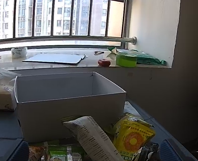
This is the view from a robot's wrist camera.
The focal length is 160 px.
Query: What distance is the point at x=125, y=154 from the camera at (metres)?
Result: Depth: 0.322 m.
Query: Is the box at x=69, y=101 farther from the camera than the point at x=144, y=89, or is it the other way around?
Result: It's the point at x=144, y=89.
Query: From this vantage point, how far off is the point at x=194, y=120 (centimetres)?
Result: About 107.9 cm.
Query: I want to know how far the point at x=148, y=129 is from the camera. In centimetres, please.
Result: Roughly 35.5 cm.
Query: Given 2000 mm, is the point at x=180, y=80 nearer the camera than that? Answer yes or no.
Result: yes
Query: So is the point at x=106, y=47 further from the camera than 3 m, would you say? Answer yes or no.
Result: no
